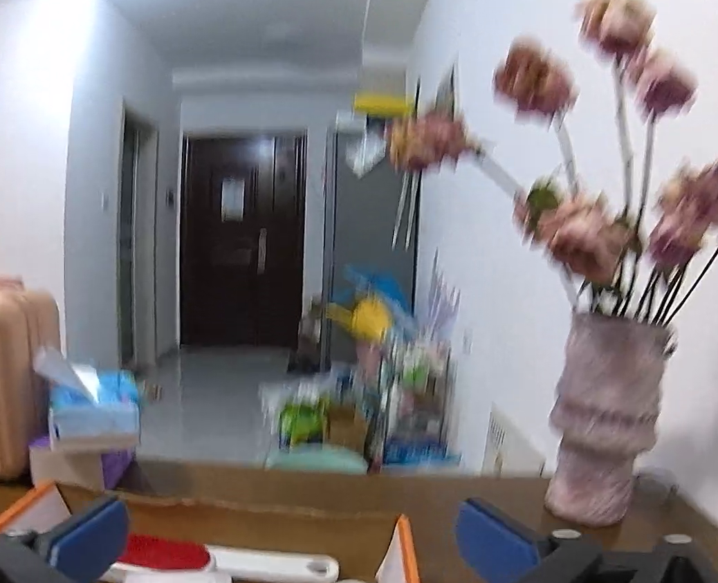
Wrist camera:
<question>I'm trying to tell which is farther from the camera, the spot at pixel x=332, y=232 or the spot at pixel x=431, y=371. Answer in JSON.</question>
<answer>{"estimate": "spot at pixel x=332, y=232"}</answer>
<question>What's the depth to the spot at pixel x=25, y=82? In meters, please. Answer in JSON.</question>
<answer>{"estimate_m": 2.38}</answer>
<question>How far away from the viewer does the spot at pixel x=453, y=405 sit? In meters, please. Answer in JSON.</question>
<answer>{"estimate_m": 2.01}</answer>
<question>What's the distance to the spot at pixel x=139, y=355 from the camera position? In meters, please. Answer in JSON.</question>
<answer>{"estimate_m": 3.88}</answer>
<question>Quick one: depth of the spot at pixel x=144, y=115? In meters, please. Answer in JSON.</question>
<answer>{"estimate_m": 3.69}</answer>
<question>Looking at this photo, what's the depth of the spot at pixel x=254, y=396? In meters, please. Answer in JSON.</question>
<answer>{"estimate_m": 3.53}</answer>
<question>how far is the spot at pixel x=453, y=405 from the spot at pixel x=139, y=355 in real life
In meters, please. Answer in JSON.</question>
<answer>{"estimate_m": 2.85}</answer>
